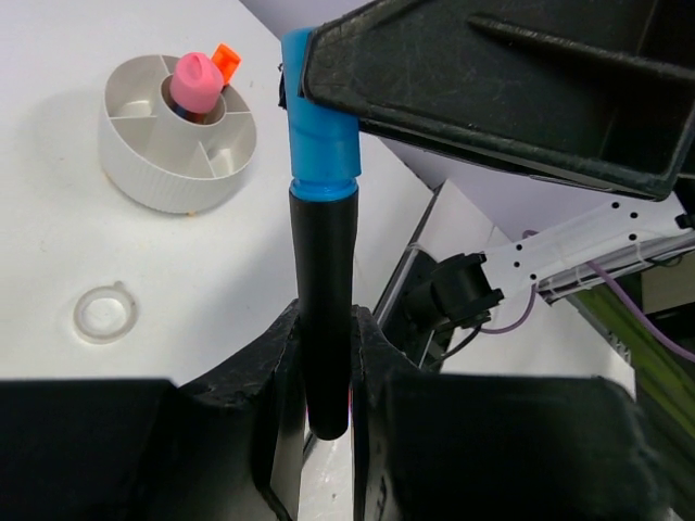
Say how far point x=317, y=72 is from point x=174, y=98. Give it in centimeters.
Answer: 35.5cm.
Say how far point x=292, y=314 is from point x=79, y=275. Give it in centimeters.
Answer: 35.9cm.
Say how far point x=62, y=74 is from point x=588, y=36. Give it in centimeters.
Answer: 54.7cm.
